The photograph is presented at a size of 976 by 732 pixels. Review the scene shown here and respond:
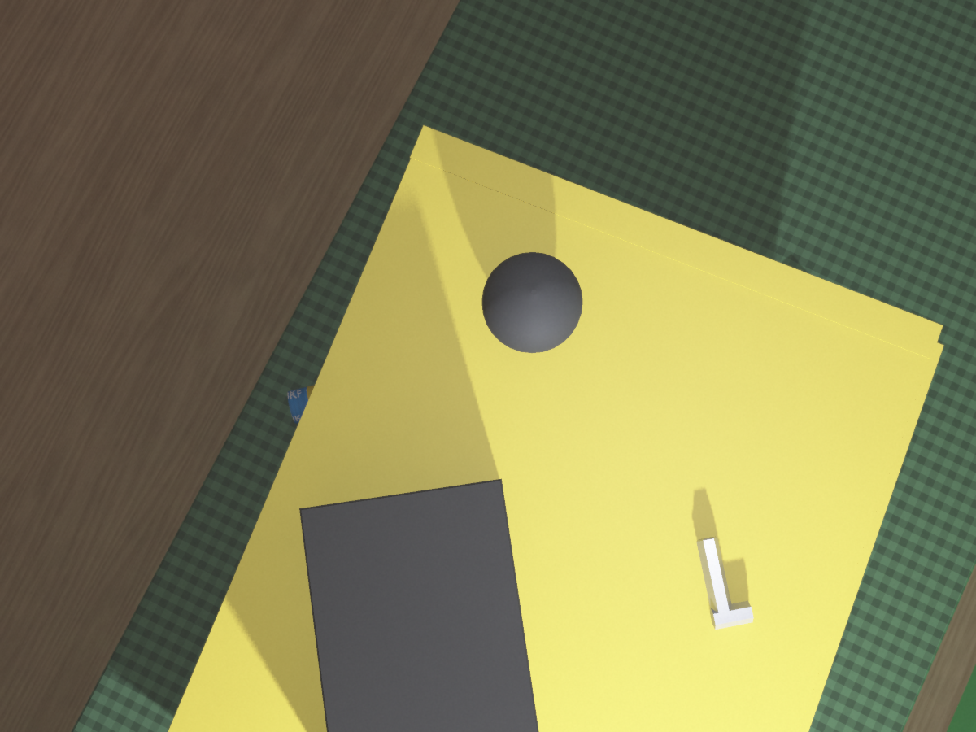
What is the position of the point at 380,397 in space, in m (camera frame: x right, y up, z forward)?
(-0.049, -0.014, 0.538)

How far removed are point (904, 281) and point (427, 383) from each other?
55.0 cm

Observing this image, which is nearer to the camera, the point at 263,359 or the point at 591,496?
the point at 591,496

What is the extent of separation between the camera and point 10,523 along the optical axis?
1.521 metres

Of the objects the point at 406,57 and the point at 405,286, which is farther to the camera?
the point at 406,57

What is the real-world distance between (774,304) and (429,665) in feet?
0.735

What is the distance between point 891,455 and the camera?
534mm

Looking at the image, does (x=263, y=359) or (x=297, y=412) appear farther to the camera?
(x=263, y=359)

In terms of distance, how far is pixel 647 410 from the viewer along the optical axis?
53.7 centimetres

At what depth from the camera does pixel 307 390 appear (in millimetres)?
914

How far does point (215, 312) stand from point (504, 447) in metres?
1.093

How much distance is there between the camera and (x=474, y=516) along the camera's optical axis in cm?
49.4

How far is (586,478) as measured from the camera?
533 mm

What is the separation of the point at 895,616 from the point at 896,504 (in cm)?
8.5

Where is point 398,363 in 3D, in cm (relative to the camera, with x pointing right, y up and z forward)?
(-4.1, 0.1, 54.0)

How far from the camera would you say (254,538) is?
0.529 meters

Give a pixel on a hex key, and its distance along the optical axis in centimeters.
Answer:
(720, 589), 51.8 centimeters

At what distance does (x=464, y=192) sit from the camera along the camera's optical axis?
1.810 feet
